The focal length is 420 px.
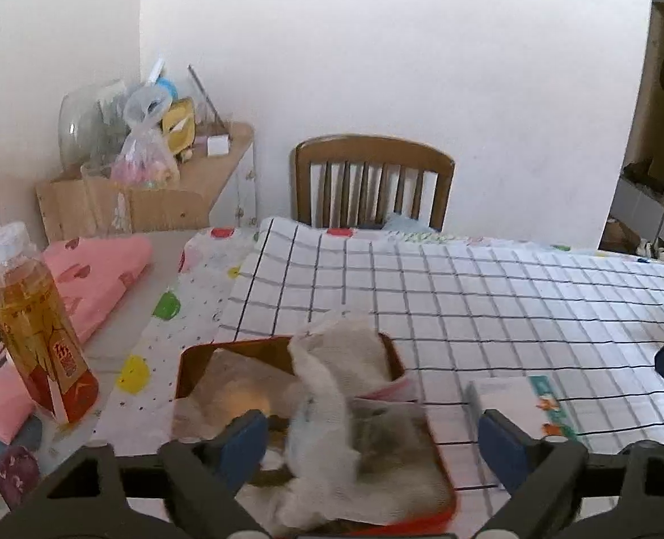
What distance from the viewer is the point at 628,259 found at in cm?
65.1

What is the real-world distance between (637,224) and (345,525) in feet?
10.520

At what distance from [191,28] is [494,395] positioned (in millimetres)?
1208

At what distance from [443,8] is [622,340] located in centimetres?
103.5

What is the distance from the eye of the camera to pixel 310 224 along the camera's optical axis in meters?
1.306

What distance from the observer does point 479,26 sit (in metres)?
1.055

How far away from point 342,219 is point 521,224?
24.95 inches

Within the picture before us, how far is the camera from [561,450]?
0.275 feet

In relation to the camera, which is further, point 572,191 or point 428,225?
point 572,191

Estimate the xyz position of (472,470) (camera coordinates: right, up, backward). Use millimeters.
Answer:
(113, -163, -305)

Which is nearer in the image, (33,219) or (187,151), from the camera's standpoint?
(33,219)

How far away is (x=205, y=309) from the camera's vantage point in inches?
19.53

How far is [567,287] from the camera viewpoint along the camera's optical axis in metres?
0.557

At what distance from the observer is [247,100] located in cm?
116.5

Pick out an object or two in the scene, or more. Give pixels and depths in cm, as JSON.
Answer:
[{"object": "red tin box", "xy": [434, 516], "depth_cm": 21.3}, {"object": "flat card box", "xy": [524, 403], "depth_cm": 34.0}, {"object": "tea bottle", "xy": [37, 335], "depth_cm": 28.7}]

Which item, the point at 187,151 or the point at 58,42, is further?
the point at 187,151

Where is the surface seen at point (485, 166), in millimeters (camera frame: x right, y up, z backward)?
(485, 342, -1279)

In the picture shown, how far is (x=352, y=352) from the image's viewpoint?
1.084ft
